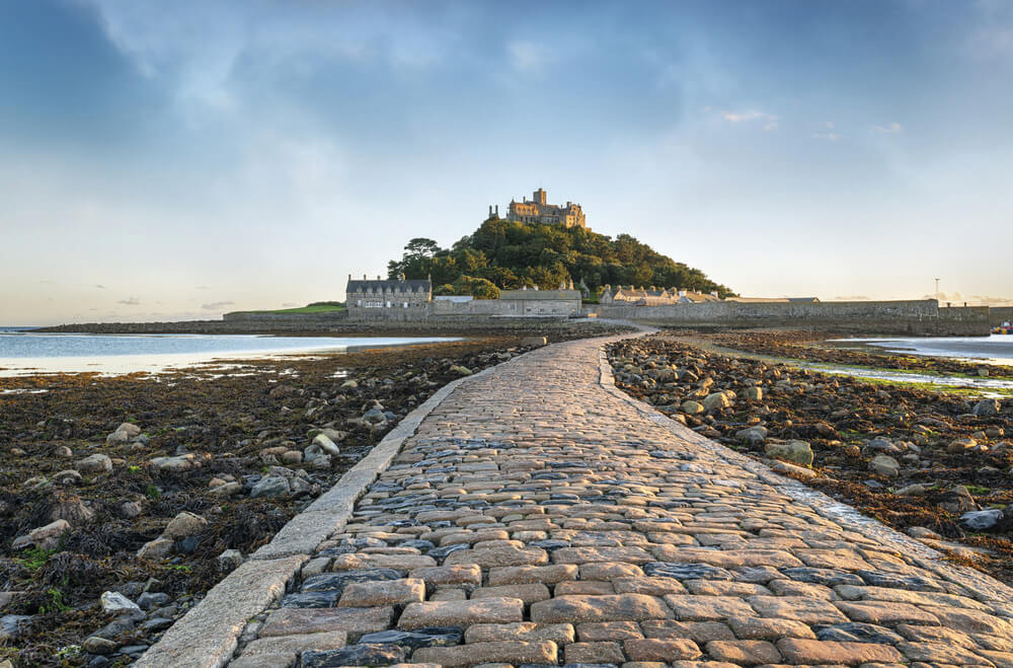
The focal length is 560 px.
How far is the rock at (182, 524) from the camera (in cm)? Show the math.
Edge pixels: (162, 536), (207, 520)
Physical span ≈ 36.4 cm
Span in pixels = √((207 − 162)² + (536 − 520)²) = 48 px
Distance from the camera = focal length × physical span / span in pixels = 560 × 36.4 / 48 = 424.7 cm
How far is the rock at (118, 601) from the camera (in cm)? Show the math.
Edge pixels: (100, 606), (138, 605)
Physical span ≈ 21.6 cm
Span in pixels = √((138 − 100)² + (606 − 605)²) = 38 px
Distance from the camera = focal length × physical span / span in pixels = 560 × 21.6 / 38 = 318.3 cm
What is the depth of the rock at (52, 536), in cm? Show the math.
Edge pixels: (33, 543), (70, 527)
Physical span ≈ 31.0 cm
Span in pixels = √((70 − 33)² + (543 − 527)²) = 40 px
Distance from the camera = focal length × physical span / span in pixels = 560 × 31.0 / 40 = 434.0 cm
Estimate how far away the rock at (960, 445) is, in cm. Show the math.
Edge pixels: (947, 448), (977, 443)
Physical span ≈ 36.6 cm
Span in pixels = √((977 − 947)² + (448 − 443)²) = 30 px
Distance from the camera = focal length × physical span / span in pixels = 560 × 36.6 / 30 = 683.2 cm
